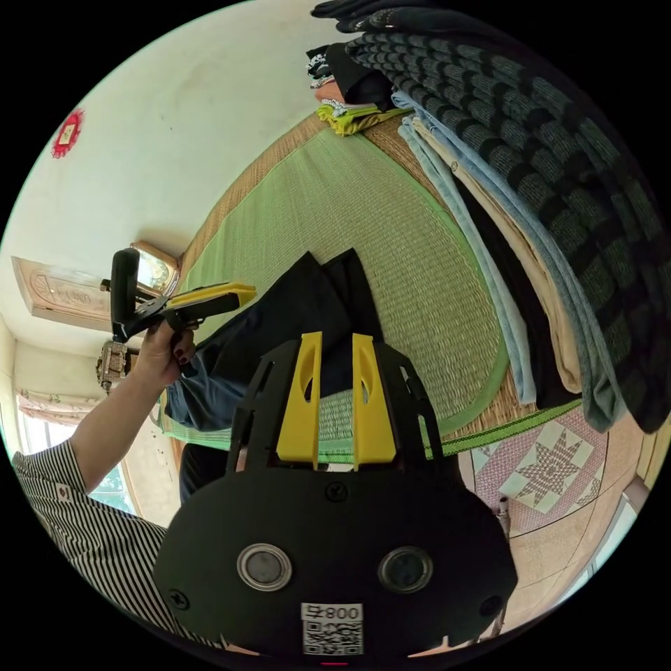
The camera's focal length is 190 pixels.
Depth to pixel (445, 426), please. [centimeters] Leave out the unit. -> 15.9
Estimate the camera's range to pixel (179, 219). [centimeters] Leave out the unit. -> 66.6
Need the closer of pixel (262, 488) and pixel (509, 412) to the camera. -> pixel (262, 488)
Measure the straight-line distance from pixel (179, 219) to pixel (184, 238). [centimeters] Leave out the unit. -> 12.9
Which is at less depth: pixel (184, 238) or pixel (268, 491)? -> pixel (268, 491)
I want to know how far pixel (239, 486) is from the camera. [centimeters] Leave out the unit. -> 4.3
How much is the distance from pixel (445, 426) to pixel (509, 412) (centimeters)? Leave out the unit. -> 6.4
